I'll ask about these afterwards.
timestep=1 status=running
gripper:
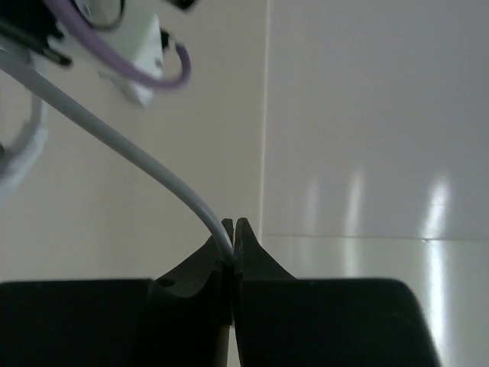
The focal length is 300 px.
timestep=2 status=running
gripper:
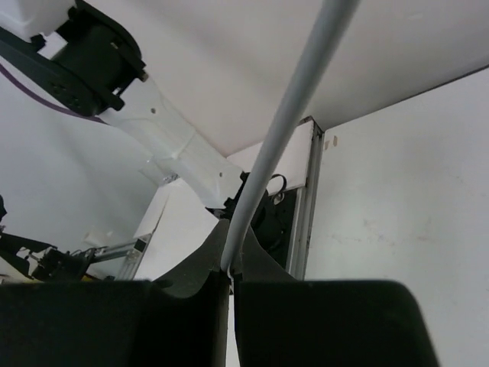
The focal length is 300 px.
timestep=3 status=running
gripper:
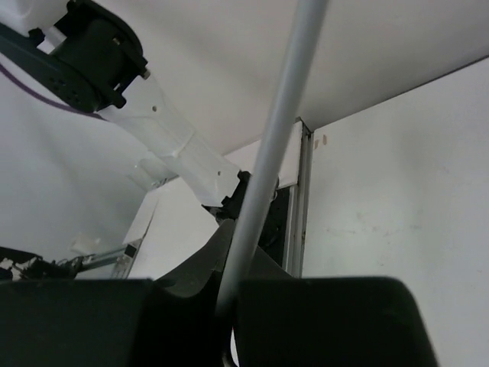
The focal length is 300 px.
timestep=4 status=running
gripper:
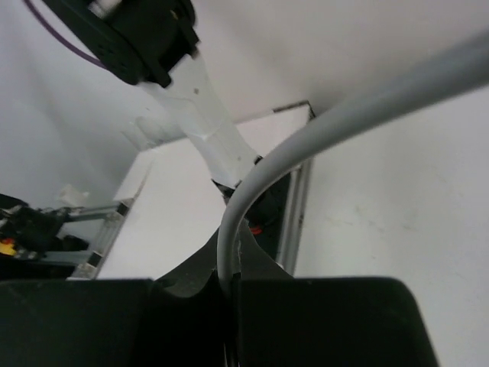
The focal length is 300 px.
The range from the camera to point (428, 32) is 0.544 metres.
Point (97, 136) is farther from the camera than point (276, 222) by 0.551 metres.
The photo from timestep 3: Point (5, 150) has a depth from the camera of 0.915 metres.
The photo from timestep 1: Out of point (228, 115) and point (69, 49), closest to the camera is point (69, 49).
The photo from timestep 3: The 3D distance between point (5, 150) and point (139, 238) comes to 0.515 metres.
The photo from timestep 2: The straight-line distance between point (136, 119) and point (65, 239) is 1.168 metres.
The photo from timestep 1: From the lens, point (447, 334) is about 0.654 metres away.
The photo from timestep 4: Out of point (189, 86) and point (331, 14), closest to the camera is point (189, 86).
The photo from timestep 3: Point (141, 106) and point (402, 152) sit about 0.383 metres from each other.
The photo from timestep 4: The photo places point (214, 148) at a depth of 0.395 metres.
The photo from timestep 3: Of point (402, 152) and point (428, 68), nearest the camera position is point (402, 152).
